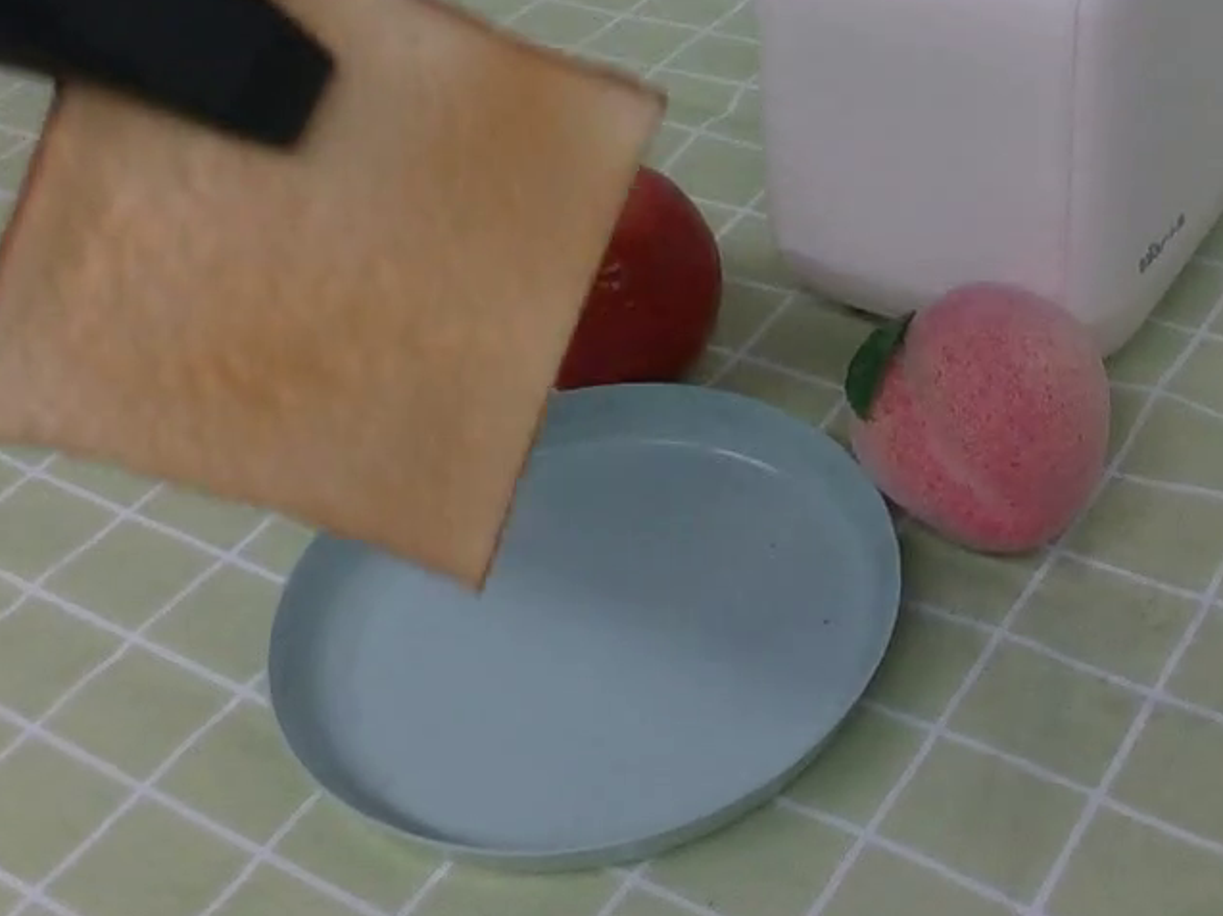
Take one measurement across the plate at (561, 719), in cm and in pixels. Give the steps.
Actual span ≈ 18.0 cm
Edge pixels: (334, 795), (864, 476)
Span in the image = √((864 - 334)² + (795 - 476)²) = 619 px
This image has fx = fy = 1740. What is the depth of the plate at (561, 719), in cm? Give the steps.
Distance = focal length × actual span / span in the image = 1740 × 18.0 / 619 = 50.6 cm
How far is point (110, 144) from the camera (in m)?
0.35
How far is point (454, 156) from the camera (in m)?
0.38
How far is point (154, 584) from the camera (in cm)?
57.1
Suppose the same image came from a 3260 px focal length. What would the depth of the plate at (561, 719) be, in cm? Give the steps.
Distance = focal length × actual span / span in the image = 3260 × 18.0 / 619 = 94.8 cm
